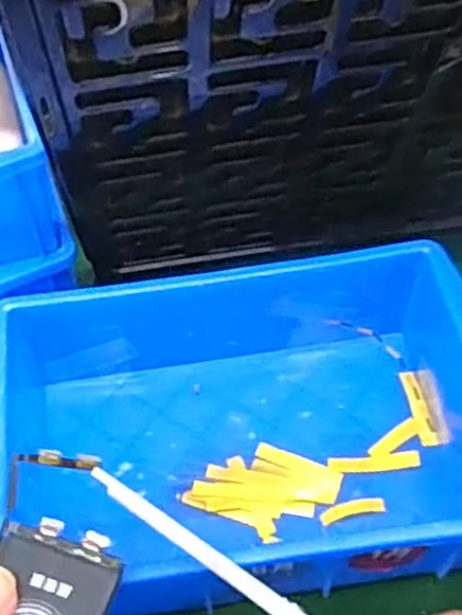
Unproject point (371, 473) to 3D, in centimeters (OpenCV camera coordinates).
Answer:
(6.1, 7.3, 33.9)

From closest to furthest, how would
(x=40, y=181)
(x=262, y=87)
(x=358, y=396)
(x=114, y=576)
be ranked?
(x=114, y=576), (x=262, y=87), (x=40, y=181), (x=358, y=396)

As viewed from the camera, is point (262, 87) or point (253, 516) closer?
point (262, 87)

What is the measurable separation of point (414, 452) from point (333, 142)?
0.138 meters

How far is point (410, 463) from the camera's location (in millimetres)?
340

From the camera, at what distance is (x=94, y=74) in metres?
0.261

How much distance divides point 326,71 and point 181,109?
0.054m

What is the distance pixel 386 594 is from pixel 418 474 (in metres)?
0.053

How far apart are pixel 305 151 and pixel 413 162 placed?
0.184 feet

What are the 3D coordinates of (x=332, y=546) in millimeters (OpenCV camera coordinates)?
(36, 85, 272)

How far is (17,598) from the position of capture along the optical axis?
233 millimetres

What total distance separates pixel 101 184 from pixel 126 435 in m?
0.113

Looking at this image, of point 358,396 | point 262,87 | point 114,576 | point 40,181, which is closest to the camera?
point 114,576

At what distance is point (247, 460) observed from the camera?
0.345 meters

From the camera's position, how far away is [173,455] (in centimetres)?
34.9

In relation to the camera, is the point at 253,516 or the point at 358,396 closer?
the point at 253,516

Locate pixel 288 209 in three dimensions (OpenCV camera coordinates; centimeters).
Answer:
(2.8, -4.7, 38.6)

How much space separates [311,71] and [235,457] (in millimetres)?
164

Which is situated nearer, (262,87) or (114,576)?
(114,576)

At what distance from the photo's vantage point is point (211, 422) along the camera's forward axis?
360 mm

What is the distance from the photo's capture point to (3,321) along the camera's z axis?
0.328 m

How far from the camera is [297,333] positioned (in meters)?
0.371

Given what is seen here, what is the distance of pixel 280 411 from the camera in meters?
0.361
